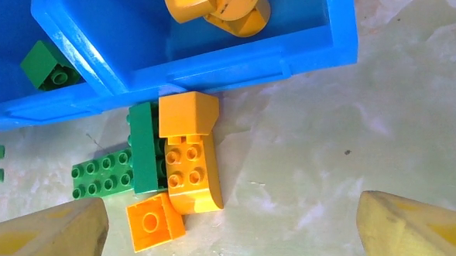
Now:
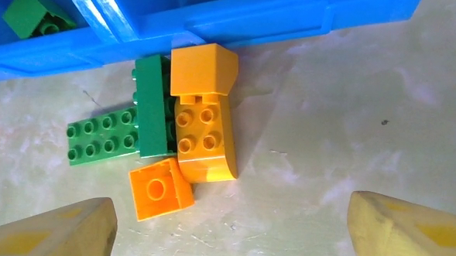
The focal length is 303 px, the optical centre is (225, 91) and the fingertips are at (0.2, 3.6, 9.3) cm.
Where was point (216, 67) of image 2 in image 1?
[196, 112]
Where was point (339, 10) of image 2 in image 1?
[292, 61]
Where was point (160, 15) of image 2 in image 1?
[147, 69]
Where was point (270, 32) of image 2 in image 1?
[241, 79]
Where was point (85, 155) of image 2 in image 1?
[88, 193]
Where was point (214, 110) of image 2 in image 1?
[198, 148]
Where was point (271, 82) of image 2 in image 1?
[248, 120]
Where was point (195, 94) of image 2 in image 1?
[180, 136]
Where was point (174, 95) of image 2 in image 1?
[162, 137]
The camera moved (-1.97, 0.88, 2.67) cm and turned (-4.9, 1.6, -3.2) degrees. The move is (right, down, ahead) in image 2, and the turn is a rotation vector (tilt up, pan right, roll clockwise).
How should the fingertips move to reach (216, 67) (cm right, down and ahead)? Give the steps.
Match in image 1: (196, 112)
Lens distortion: small
Corrected for the turn = (196, 112) rotated by (4.9, -1.6, 3.2) degrees = (187, 84)
Disparity in x = 187 - 216 = -29 px
Pixels from centre = 187 - 225 = -38 px
Depth = (focal length · move right - pixels from centre · move ahead) / disparity = (303 · (-1.97) - (-38) · 2.67) / (-29) = (-596.91 - (-101.46)) / (-29) = -495.45 / (-29) = 17.1 cm
Right of the camera = (x - centre x) · depth / focal length = (216 - 225) · 17.1 / 303 = -0.5 cm
Down from the camera = (y - centre y) · depth / focal length = (67 - 91) · 17.1 / 303 = -1.4 cm
From the fingertips = (right, down, depth) - fingertips = (-0.5, -1.4, 17.1) - (0.2, 3.6, 9.3) = (-0.7, -5.0, 7.8) cm
Between the fingers? no
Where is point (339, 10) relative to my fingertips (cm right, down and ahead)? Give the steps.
Match in image 1: (292, 61)
Lens distortion: small
Corrected for the turn = (292, 61) rotated by (4.9, -1.6, 3.2) degrees = (286, 38)
Disparity in x = 286 - 339 = -53 px
Pixels from centre = 286 - 225 = 61 px
Depth = (focal length · move right - pixels from centre · move ahead) / disparity = (303 · (-1.97) - 61 · 2.67) / (-53) = (-596.91 - 162.87) / (-53) = -759.78 / (-53) = 14.3 cm
Right of the camera = (x - centre x) · depth / focal length = (339 - 225) · 14.3 / 303 = 5.4 cm
Down from the camera = (y - centre y) · depth / focal length = (10 - 91) · 14.3 / 303 = -3.8 cm
From the fingertips = (right, down, depth) - fingertips = (5.4, -3.8, 14.3) - (0.2, 3.6, 9.3) = (5.2, -7.4, 5.0) cm
Between the fingers? no
